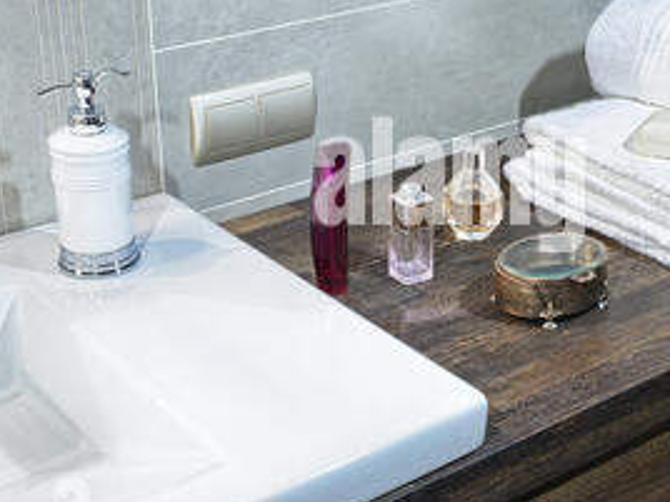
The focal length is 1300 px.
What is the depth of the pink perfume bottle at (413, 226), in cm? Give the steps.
Edges: (410, 180), (410, 285)
Real size ~ 10.2 cm
Apparent size = 285 - 180 = 105 px
Depth = focal length * real size / apparent size = 1300 * 10.2 / 105 = 126.3 cm
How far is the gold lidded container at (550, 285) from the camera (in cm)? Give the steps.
Edges: (491, 277), (608, 277)
Real size ~ 10.7 cm
Apparent size = 608 - 491 = 117 px
Depth = focal length * real size / apparent size = 1300 * 10.7 / 117 = 118.9 cm
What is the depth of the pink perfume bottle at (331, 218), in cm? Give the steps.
Edges: (331, 141), (330, 295)
Real size ~ 14.4 cm
Apparent size = sqrt((331 - 330)**2 + (295 - 141)**2) = 154 px
Depth = focal length * real size / apparent size = 1300 * 14.4 / 154 = 121.6 cm
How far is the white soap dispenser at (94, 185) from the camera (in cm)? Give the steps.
Edges: (82, 71), (96, 276)
Real size ~ 18.2 cm
Apparent size = sqrt((96 - 82)**2 + (276 - 71)**2) = 205 px
Depth = focal length * real size / apparent size = 1300 * 18.2 / 205 = 115.4 cm
